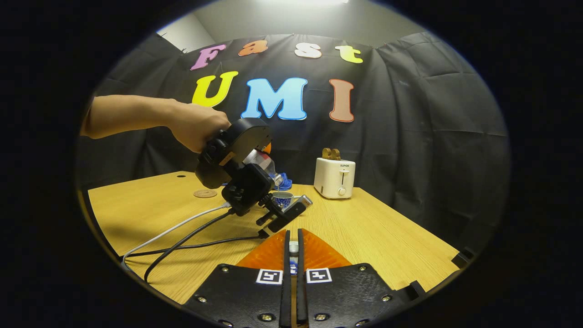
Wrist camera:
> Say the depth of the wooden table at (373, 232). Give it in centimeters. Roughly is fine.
28 cm, roughly.
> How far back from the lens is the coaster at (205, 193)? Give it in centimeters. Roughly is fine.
Estimated at 47 cm.
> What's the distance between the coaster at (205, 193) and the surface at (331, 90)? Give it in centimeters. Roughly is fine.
I get 87 cm.
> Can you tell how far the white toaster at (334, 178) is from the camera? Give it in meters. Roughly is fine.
Approximately 0.53 m.
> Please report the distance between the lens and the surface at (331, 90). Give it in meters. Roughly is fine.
0.72 m.
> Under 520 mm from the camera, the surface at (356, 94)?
No.
